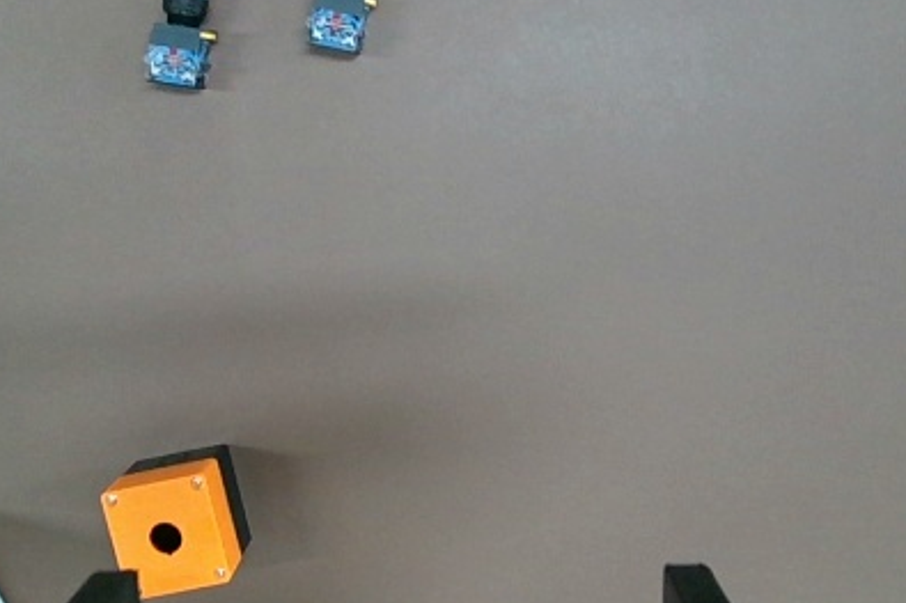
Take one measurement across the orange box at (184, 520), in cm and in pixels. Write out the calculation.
Actual span ≈ 8.8 cm
Edges: (110, 539), (241, 507)
Apparent span = √((241 - 110)² + (539 - 507)²) = 135 px
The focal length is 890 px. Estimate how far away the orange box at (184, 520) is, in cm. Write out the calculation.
Distance from the camera = focal length × actual span / apparent span = 890 × 8.8 / 135 = 58.0 cm
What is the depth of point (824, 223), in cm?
63.0
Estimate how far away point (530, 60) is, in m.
0.62
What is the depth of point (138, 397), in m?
0.64
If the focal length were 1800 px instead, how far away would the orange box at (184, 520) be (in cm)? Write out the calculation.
Distance from the camera = focal length × actual span / apparent span = 1800 × 8.8 / 135 = 117.3 cm
